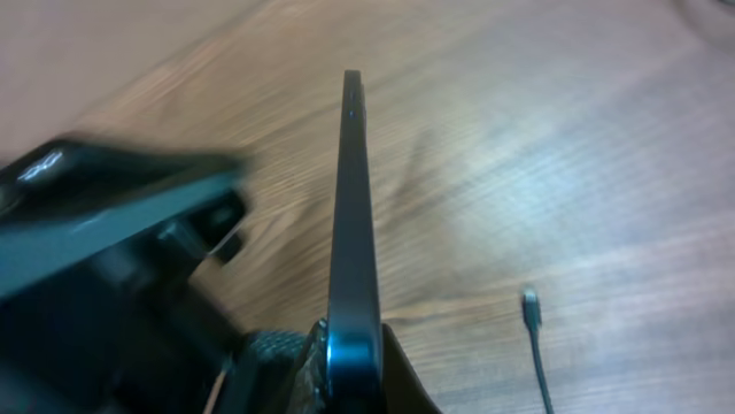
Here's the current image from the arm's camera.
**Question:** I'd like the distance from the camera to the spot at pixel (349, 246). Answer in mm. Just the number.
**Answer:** 79

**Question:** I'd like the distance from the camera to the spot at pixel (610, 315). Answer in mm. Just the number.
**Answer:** 266

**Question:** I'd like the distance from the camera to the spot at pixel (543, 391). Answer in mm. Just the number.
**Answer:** 274

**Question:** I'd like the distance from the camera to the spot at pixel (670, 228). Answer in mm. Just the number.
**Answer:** 261

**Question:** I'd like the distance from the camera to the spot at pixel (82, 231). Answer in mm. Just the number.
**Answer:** 88

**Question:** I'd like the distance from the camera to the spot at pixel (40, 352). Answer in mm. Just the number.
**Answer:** 106

